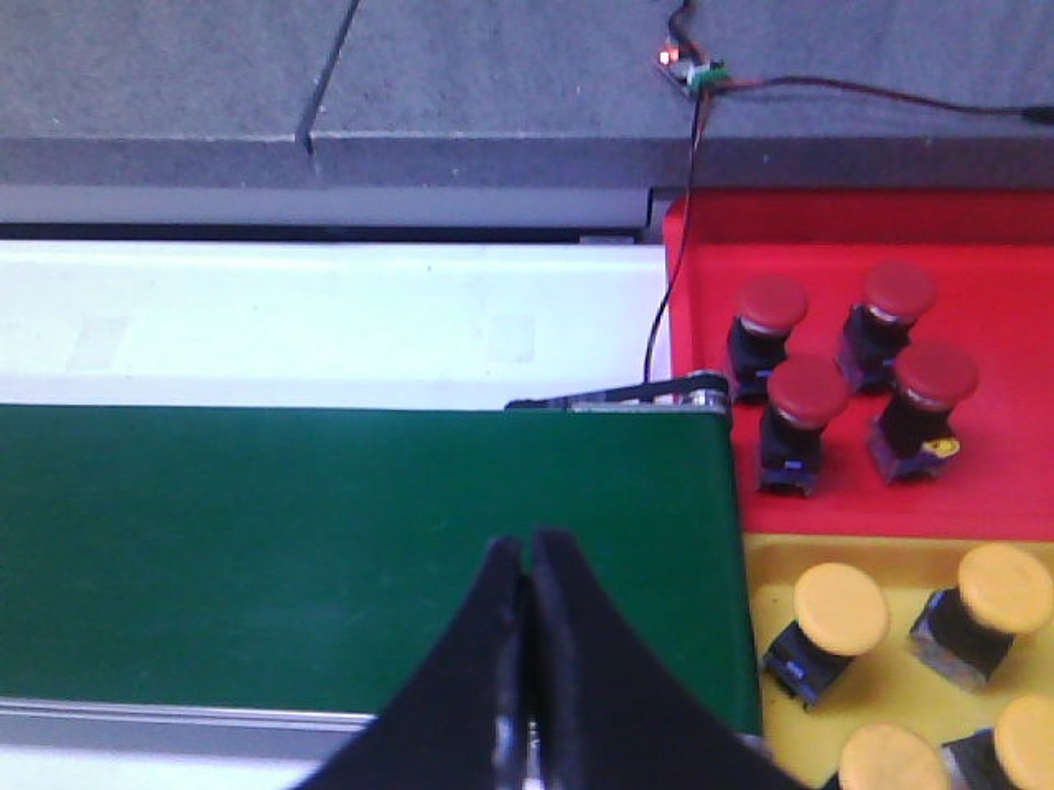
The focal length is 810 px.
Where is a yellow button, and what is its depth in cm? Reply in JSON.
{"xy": [840, 604], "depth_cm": 32.7}
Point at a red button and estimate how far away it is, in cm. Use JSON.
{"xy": [807, 387], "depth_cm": 39.1}
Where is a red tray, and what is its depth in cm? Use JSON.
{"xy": [982, 242], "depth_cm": 54.6}
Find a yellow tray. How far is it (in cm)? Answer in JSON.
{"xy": [886, 683], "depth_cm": 38.0}
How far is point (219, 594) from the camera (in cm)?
35.6
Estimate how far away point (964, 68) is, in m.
0.52
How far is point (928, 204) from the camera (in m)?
0.53
